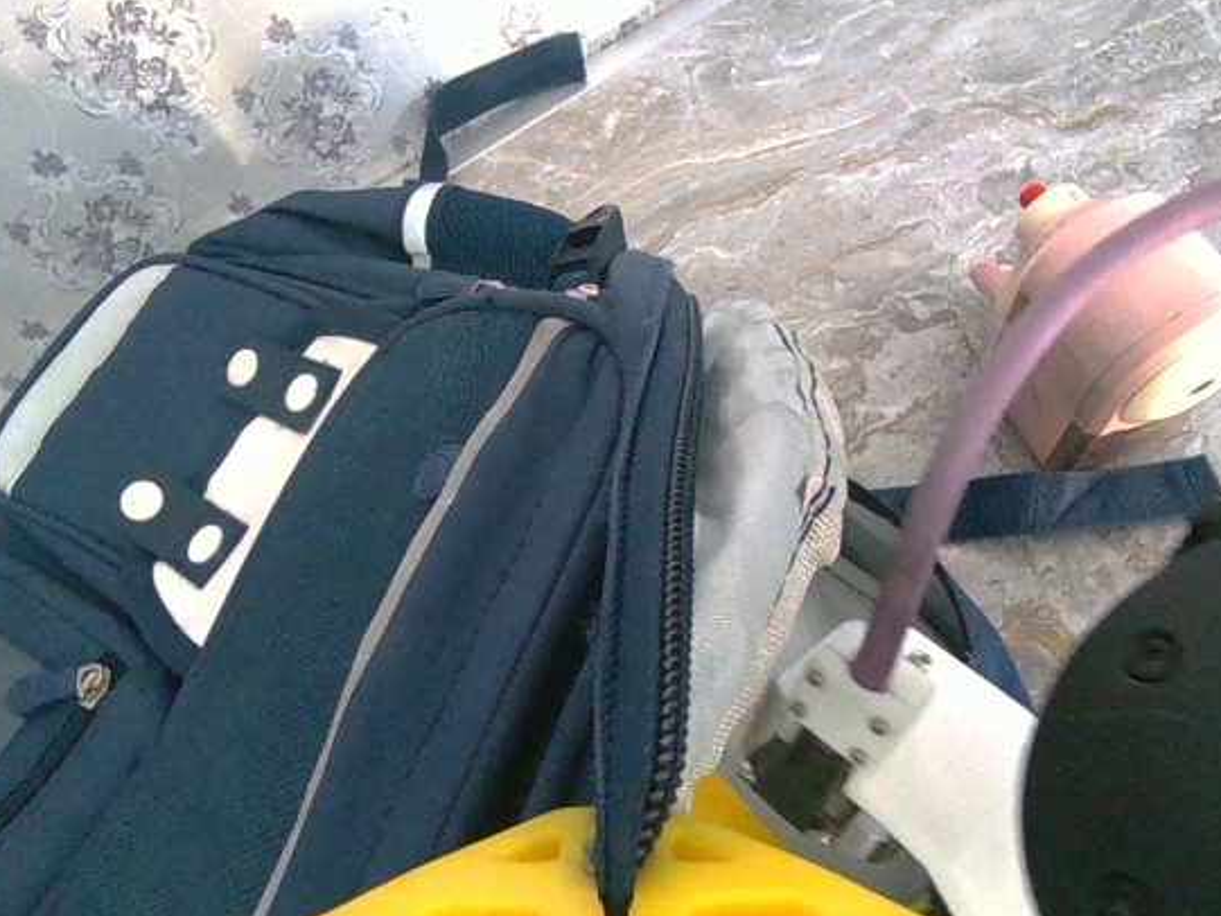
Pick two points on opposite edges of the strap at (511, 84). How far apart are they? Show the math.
Physical span ≈ 10.3 cm
Opposite edges: (422, 147), (579, 37)
Span in pixels = √((579 - 422)² + (147 - 37)²) = 192 px
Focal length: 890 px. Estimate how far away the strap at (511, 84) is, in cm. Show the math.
Depth = focal length · physical span / span in pixels = 890 · 10.3 / 192 = 47.7 cm
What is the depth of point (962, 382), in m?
0.366
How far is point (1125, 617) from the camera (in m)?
0.104
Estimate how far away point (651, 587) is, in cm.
8.6
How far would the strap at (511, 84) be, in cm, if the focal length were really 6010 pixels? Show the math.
Depth = focal length · physical span / span in pixels = 6010 · 10.3 / 192 = 322.4 cm
